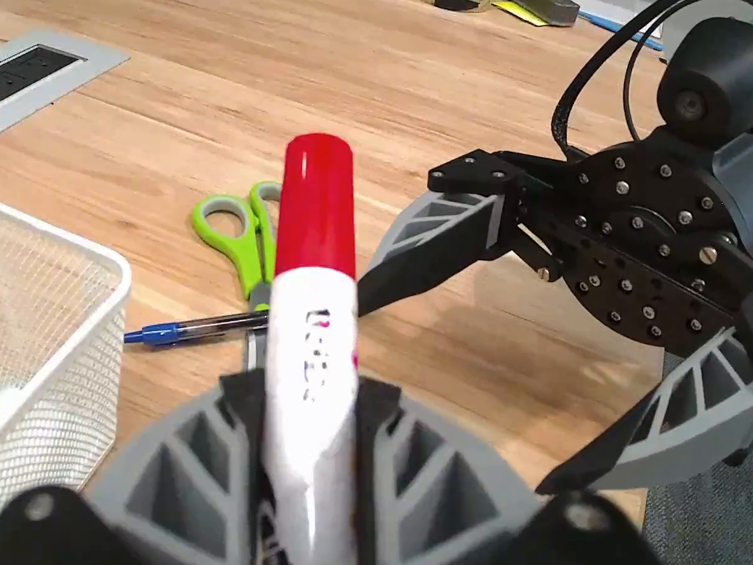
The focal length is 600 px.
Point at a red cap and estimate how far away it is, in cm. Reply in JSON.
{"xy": [316, 235], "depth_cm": 12.2}
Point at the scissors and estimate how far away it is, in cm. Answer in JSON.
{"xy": [249, 248], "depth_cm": 37.7}
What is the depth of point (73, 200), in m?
0.406
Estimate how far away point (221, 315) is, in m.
0.346
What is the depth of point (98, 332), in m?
0.198
